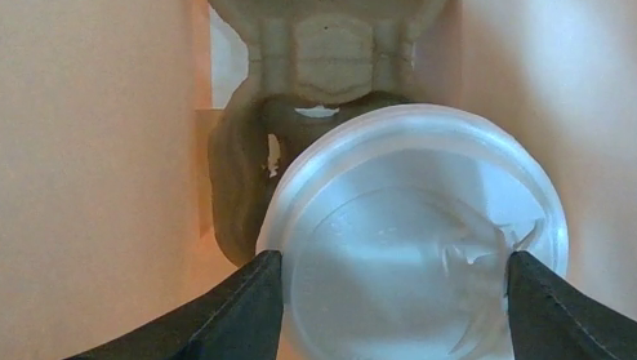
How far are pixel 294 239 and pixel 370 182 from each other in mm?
24

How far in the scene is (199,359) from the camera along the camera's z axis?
0.282ft

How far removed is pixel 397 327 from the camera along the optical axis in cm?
14.4

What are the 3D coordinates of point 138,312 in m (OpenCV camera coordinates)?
(-0.055, 0.041, 0.181)

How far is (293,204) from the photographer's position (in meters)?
0.139

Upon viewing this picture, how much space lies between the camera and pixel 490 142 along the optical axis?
5.05 inches

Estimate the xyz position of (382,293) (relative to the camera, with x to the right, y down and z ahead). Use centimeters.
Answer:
(1.7, 2.9, 14.2)

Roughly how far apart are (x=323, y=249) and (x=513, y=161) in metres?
0.052

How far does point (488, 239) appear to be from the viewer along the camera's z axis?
13.5 cm

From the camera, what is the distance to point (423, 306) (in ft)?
0.465

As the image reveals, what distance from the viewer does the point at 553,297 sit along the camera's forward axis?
10.0 centimetres

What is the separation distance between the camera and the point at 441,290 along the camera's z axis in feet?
0.460

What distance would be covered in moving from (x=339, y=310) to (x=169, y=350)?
2.63 inches

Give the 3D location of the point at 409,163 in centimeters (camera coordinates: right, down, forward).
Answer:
(2.2, -0.4, 13.0)

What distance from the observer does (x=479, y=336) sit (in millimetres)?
143

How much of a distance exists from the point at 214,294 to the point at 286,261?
0.109 ft
